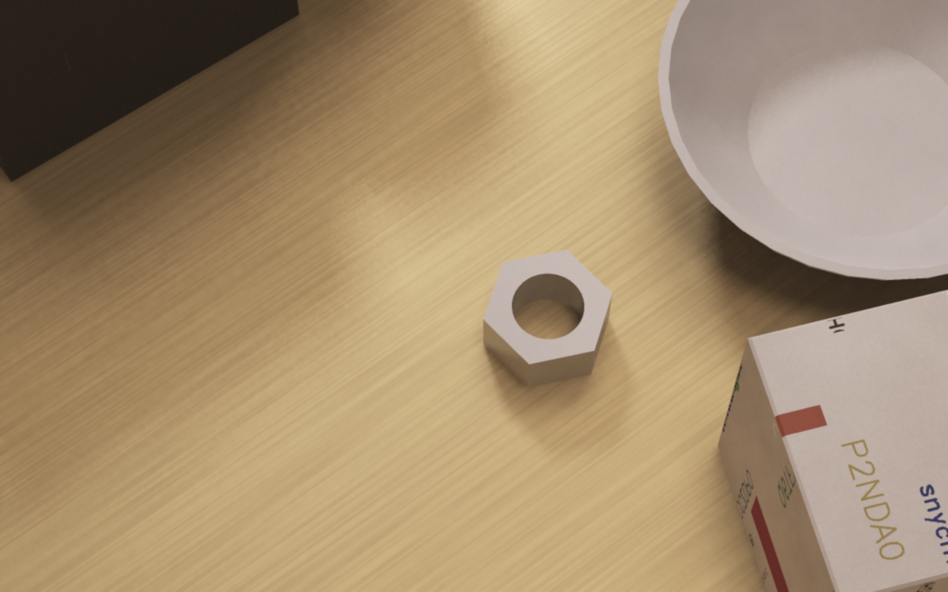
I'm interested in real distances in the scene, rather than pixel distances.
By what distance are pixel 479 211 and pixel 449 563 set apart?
109 millimetres

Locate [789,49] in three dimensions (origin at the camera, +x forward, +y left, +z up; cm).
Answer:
(64.3, -9.5, 7.5)

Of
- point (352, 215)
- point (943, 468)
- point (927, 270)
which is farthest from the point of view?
point (352, 215)

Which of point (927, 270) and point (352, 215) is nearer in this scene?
point (927, 270)

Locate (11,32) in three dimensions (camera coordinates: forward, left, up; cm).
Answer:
(57.2, 12.4, 7.1)

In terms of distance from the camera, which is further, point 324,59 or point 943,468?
point 324,59

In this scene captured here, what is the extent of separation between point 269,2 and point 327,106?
1.40 inches

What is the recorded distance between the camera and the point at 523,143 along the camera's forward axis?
63.5cm

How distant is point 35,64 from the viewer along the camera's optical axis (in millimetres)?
590

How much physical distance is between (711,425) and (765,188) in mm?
75

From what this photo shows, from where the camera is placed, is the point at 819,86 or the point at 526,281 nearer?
the point at 526,281

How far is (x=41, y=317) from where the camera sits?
2.004 feet

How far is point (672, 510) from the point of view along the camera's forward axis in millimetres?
585

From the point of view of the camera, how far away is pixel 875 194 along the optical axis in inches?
24.53

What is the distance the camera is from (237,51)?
64.9 cm

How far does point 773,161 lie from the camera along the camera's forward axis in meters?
0.628

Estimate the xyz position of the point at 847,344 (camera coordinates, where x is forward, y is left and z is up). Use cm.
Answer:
(52.6, -9.2, -1.2)

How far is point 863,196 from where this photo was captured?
0.623 m

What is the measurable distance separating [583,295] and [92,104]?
6.12 inches

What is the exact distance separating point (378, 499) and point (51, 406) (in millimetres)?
97

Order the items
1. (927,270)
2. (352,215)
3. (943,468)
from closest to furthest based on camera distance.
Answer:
(943,468), (927,270), (352,215)

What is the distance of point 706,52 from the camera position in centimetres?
62.6
